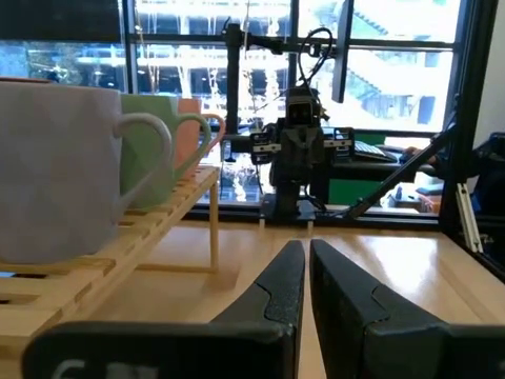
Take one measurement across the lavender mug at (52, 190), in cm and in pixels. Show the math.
Real size ≈ 10.1 cm
Edges: (49, 263), (57, 84)
Size in pixels = √((57 - 49)² + (263 - 84)²) = 179 px
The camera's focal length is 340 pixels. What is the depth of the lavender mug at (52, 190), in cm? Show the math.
Distance = focal length × real size / size in pixels = 340 × 10.1 / 179 = 19.2 cm
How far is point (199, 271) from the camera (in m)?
0.547
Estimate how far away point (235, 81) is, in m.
1.311
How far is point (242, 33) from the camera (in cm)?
128.5
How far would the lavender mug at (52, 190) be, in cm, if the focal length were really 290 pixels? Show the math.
Distance = focal length × real size / size in pixels = 290 × 10.1 / 179 = 16.4 cm
